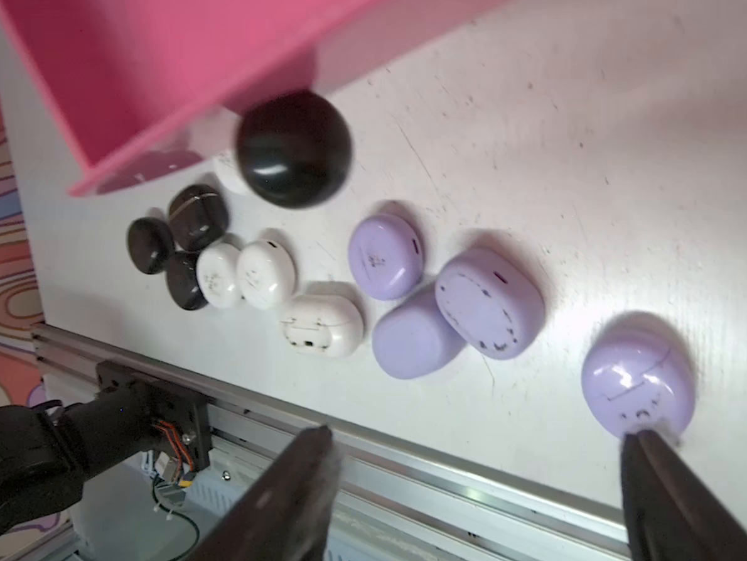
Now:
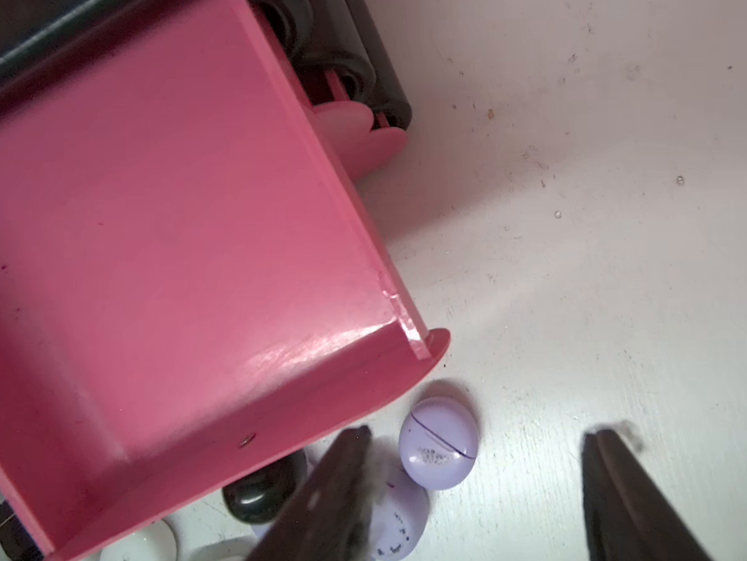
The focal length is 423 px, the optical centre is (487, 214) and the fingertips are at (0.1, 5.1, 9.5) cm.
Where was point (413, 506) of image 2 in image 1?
[524, 312]
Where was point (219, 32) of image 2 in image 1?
out of view
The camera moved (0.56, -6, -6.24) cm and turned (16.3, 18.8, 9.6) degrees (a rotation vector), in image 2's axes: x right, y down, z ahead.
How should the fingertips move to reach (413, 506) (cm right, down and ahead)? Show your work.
Match in image 1: (524, 312)
Lens distortion: small, but non-square pixels can throw off triangulation
Depth ≈ 25.9 cm
Right of the camera ≈ -4.5 cm
Down from the camera ≈ 16.7 cm
Offset = (right, down, depth) − fingertips = (-4.5, 16.7, 25.9) − (0.1, 5.1, 9.5) = (-4.6, 11.6, 16.4) cm
Between the fingers? no
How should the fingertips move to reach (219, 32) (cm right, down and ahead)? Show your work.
Match in image 1: out of view, so can't triangulate
Depth ≈ 13.3 cm
Right of the camera ≈ -8.4 cm
Down from the camera ≈ -5.3 cm
Offset = (right, down, depth) − fingertips = (-8.4, -5.3, 13.3) − (0.1, 5.1, 9.5) = (-8.5, -10.4, 3.8) cm
Between the fingers? no
